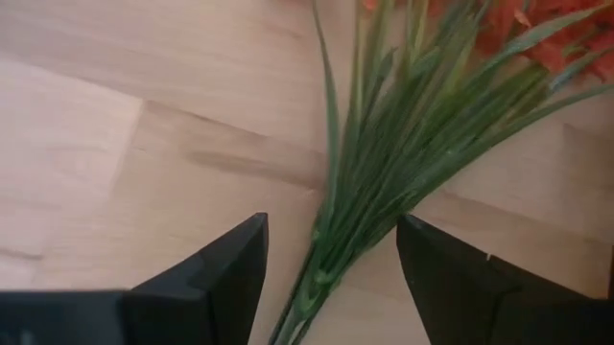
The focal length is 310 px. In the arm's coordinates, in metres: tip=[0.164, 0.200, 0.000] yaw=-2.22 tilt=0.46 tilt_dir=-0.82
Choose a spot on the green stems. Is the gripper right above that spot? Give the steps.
Green stems: at (383, 163)
Spot straight below the gripper: (332, 221)
Gap right in the image ≈ 0.020 m
Gap up in the image ≈ 0.022 m
Image right, in the arm's axes = (cos(yaw), sin(yaw)) = (cos(-2.22), sin(-2.22)) = (-0.605, -0.797)
Image up, in the arm's axes = (-sin(yaw), cos(yaw)) = (0.797, -0.605)
Move = gap right × image right + gap up × image up = 0.020 × (-0.605, -0.797) + 0.022 × (0.797, -0.605) = (0.005, -0.029) m
Target = tip + move = (0.164, 0.200) + (0.005, -0.029) = (0.169, 0.171) m
Length of the move = √(0.005² + (-0.029)²) = 0.029 m
Lined up (within 0.02 m)? 0.029 ≥ 0.02, so no
